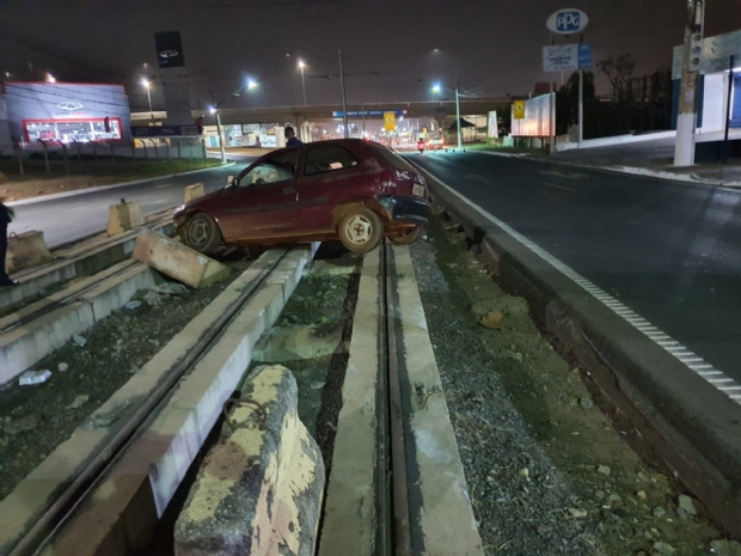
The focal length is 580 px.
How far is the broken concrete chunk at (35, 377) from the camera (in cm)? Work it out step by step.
Opposite edges: (18, 378), (50, 376)
Physical size ~ 27.6 cm
Size in the image = sqrt((50 - 18)**2 + (378 - 376)**2) = 32 px
Depth = focal length * physical size / size in the image = 580 * 27.6 / 32 = 500.2 cm
